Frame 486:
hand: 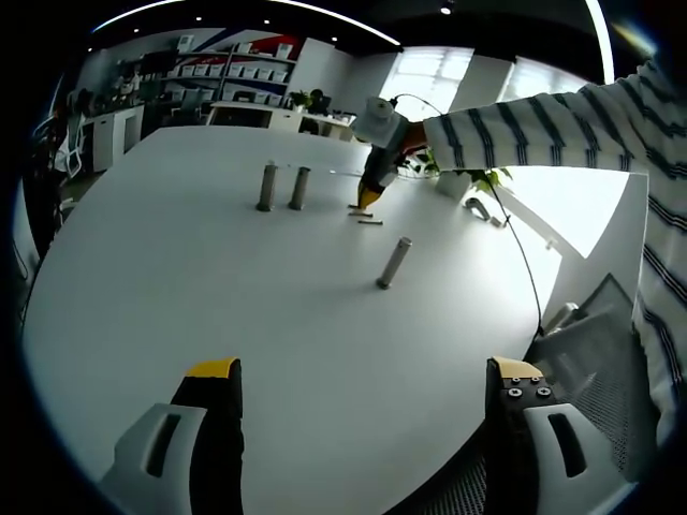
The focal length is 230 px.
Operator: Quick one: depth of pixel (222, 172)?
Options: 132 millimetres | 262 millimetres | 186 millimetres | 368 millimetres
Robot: 368 millimetres
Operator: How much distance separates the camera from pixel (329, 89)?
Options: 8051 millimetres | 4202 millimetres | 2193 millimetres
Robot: 4202 millimetres
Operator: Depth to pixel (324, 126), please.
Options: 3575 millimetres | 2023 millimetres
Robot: 3575 millimetres
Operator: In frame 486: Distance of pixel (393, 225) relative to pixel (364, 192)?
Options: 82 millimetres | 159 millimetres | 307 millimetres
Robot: 82 millimetres
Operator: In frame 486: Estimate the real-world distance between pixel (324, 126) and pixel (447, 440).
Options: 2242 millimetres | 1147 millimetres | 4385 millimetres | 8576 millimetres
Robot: 4385 millimetres
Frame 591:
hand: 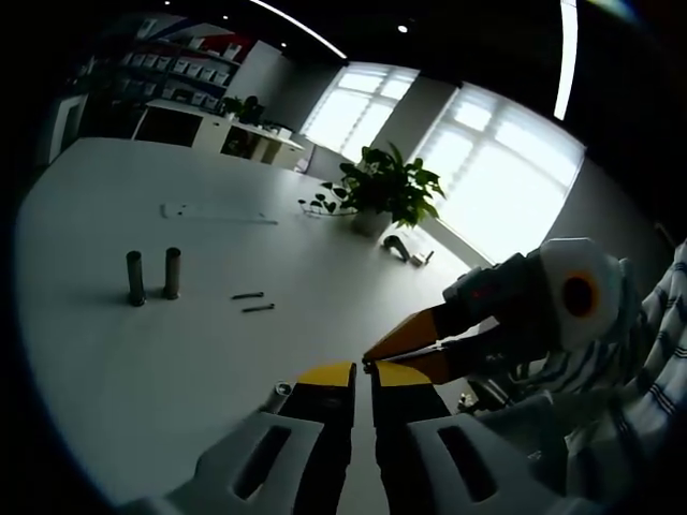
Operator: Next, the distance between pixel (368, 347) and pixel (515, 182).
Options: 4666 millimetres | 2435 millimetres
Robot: 2435 millimetres
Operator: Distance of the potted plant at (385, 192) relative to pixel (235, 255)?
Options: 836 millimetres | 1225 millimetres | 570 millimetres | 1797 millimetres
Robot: 570 millimetres
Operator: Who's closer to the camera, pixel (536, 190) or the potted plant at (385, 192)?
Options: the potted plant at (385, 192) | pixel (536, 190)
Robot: the potted plant at (385, 192)
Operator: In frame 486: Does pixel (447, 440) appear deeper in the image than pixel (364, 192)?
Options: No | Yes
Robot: No
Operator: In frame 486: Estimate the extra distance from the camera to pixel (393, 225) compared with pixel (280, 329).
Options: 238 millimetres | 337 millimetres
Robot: 238 millimetres
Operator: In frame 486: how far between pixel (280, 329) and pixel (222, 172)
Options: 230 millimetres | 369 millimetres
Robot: 369 millimetres
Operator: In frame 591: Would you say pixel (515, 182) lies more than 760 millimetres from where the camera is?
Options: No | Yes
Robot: Yes
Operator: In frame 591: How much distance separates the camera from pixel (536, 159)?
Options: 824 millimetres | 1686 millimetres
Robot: 1686 millimetres
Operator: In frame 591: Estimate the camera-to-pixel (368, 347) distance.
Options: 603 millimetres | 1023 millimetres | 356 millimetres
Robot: 356 millimetres
